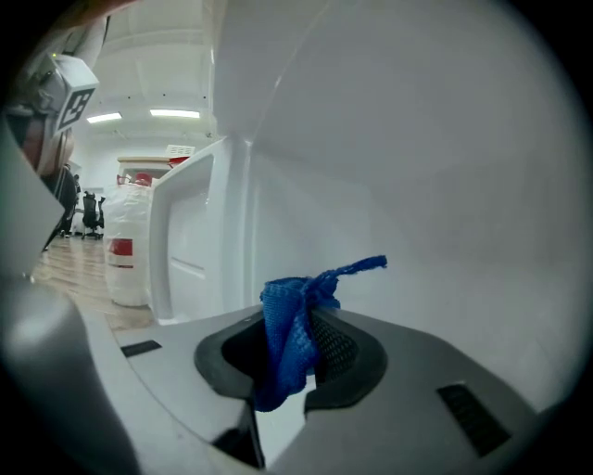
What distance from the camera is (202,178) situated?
0.174 m

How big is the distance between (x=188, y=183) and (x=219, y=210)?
5.31 inches

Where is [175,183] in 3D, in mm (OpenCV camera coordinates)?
(-223, -97, 200)

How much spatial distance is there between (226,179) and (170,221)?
0.775ft

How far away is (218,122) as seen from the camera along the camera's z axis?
110 mm

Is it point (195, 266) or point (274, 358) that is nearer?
point (274, 358)

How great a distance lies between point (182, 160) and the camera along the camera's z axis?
35.3 cm

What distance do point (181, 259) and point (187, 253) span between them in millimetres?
32

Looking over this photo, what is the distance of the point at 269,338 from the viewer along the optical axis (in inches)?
3.10

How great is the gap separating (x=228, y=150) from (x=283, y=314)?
164mm

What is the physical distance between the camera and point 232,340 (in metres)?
0.055

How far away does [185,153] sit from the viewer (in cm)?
91.7

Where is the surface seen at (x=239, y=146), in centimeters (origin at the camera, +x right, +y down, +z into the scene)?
(-6.2, -9.7, 13.0)

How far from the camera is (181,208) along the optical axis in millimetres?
218

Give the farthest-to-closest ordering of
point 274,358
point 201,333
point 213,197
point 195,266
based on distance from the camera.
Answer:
point 195,266, point 213,197, point 274,358, point 201,333

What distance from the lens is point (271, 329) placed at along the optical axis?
7.9 centimetres
